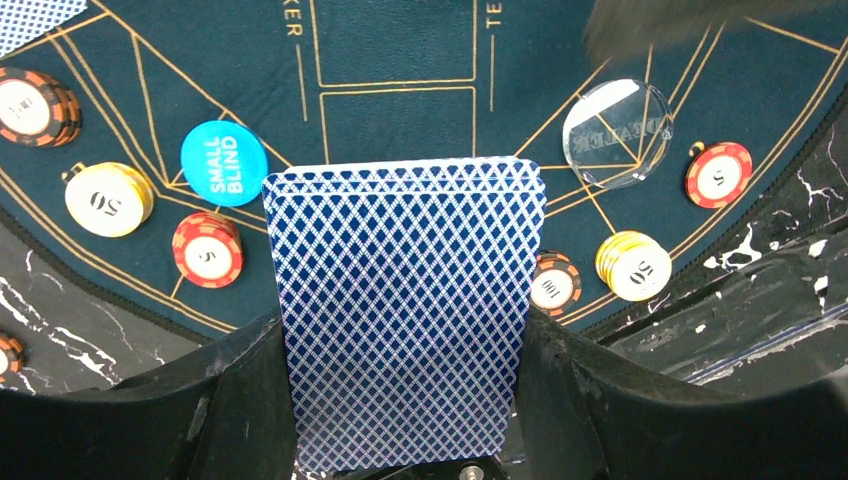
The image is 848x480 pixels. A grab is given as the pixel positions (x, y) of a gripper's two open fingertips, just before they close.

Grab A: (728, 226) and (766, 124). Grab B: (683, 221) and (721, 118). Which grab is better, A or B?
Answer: B

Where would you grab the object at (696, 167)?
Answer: [[686, 218], [741, 123]]

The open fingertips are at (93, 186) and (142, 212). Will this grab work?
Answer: No

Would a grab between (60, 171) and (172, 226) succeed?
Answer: Yes

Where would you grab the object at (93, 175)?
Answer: [[84, 147], [152, 239]]

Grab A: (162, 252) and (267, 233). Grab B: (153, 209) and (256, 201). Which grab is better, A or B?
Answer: A

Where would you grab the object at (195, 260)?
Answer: [[166, 251], [265, 244]]

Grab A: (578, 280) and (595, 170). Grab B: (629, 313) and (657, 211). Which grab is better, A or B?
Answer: B

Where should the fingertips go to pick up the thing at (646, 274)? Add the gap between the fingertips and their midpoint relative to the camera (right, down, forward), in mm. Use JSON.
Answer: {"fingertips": [[596, 296], [667, 229]], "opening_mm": 62, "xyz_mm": [143, 13, 287]}

